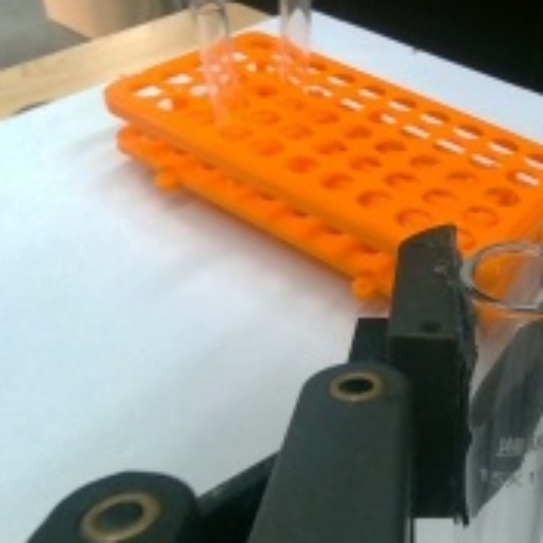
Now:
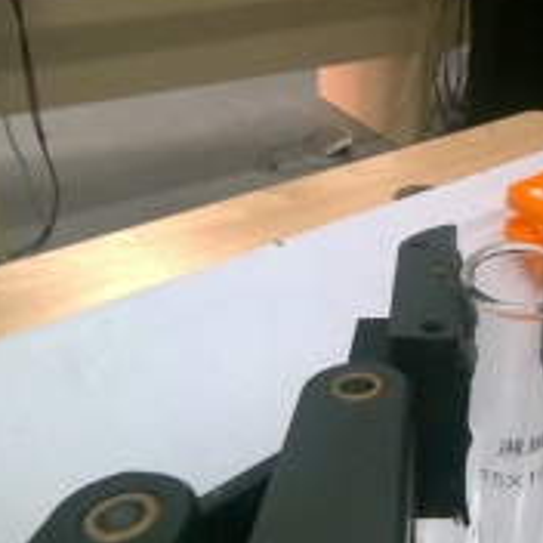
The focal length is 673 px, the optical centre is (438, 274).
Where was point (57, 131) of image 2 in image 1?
out of view
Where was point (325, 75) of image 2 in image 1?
out of view
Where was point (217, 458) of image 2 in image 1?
out of view
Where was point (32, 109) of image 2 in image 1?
out of view
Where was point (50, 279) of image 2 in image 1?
out of view
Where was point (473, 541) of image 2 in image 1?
moved
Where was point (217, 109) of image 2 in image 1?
out of view
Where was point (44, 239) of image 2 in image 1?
out of view
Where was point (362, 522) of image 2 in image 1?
on the gripper
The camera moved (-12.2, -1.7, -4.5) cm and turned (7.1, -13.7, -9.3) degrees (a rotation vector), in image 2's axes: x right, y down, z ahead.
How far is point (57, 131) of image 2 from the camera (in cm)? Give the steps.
Match in image 1: out of view, so can't triangulate
Estimated depth: about 198.0 cm
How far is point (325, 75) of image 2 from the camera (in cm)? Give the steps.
Match in image 1: out of view, so can't triangulate
Estimated depth: about 231.5 cm
